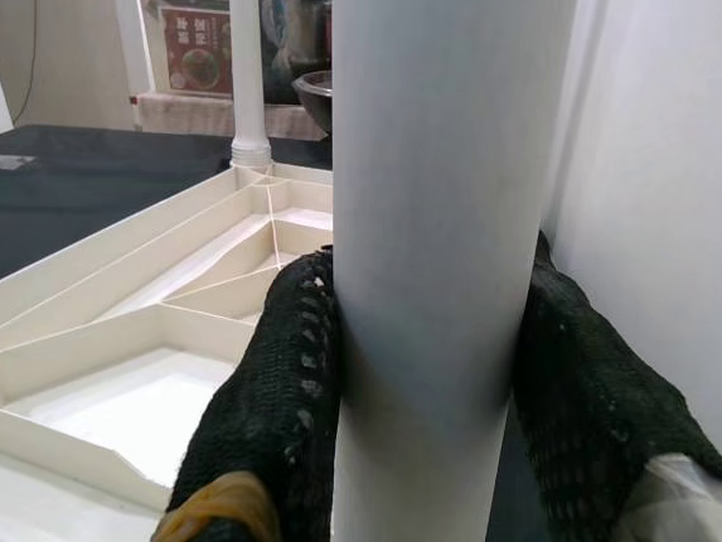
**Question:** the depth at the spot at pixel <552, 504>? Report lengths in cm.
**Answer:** 7.0 cm, roughly.

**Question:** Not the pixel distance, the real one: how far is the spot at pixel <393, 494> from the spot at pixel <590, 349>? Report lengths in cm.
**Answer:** I'd say 4.5 cm.

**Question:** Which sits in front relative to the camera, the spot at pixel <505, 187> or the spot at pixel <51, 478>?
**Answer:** It's the spot at pixel <505, 187>.

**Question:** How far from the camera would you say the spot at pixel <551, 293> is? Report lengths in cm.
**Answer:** Close to 7.8 cm.

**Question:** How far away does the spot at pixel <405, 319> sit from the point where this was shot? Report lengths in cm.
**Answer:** Its depth is about 7.3 cm.

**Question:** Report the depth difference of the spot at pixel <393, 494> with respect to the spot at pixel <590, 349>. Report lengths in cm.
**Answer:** 2.5 cm, approximately.

